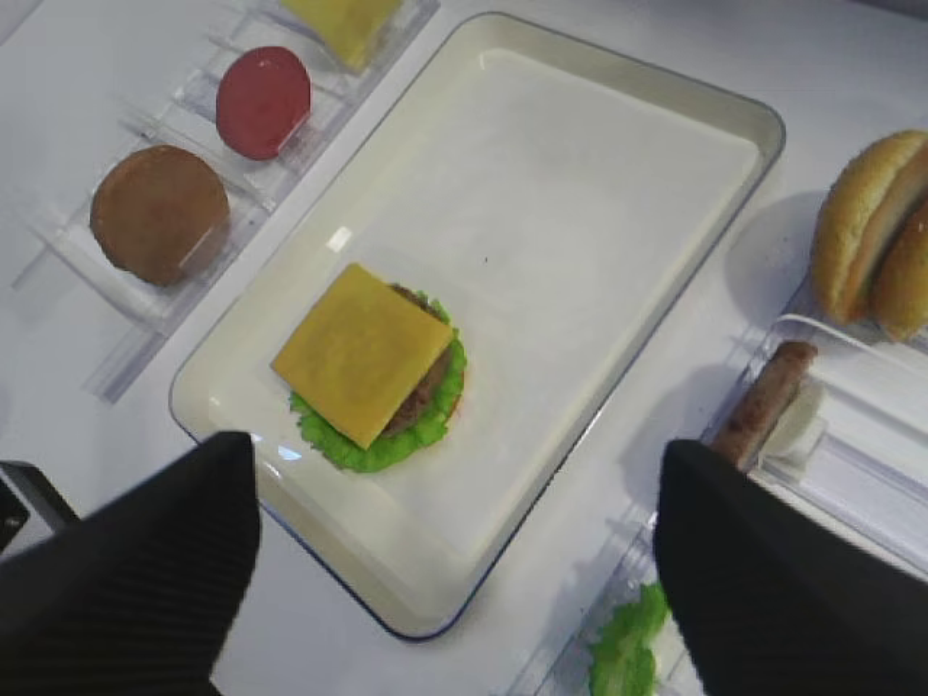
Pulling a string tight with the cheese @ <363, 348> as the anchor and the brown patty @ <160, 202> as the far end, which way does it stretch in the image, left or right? left
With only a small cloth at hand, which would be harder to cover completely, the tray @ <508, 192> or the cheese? the tray
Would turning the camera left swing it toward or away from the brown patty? toward
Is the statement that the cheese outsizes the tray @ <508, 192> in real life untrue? yes
